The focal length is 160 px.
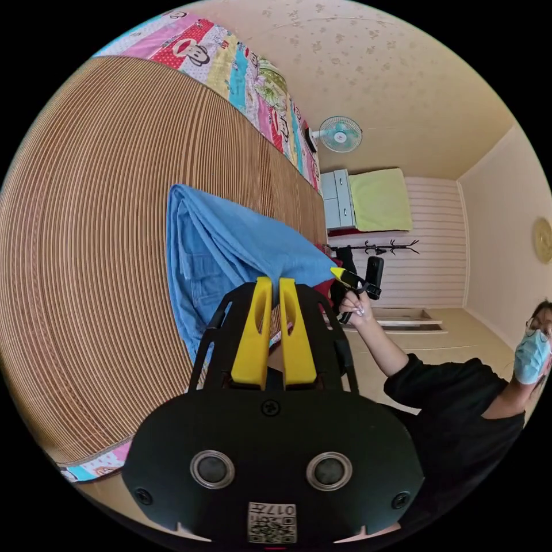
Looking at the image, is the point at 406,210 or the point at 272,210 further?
the point at 406,210

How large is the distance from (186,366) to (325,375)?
29.0 cm

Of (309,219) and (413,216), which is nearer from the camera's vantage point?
(309,219)

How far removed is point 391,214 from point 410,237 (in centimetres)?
51.7

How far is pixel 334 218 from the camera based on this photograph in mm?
1933

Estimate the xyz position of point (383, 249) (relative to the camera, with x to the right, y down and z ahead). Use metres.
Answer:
(1.526, -0.466, 2.027)

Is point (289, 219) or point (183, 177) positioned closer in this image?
point (183, 177)

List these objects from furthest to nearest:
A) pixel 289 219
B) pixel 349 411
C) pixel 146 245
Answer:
1. pixel 289 219
2. pixel 146 245
3. pixel 349 411

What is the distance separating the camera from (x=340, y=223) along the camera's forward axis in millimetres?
1921

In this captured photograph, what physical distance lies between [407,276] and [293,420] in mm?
2795

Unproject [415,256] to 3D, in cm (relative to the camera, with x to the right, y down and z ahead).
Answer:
(205.9, -38.9, 189.5)

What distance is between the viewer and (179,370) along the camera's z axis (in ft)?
0.76

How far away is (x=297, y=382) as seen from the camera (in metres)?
0.06

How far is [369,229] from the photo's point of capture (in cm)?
191.5

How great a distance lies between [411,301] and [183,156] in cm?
299.2

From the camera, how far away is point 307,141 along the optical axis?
37.47 inches

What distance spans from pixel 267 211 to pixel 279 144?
0.40 m

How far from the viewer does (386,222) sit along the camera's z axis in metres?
1.78

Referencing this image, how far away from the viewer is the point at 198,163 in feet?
0.83

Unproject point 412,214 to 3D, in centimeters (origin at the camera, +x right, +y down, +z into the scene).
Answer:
(200.8, -100.5, 179.7)

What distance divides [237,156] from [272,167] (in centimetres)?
21.4

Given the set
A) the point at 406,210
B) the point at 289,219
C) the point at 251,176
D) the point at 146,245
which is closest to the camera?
the point at 146,245

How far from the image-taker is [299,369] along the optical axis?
65 millimetres
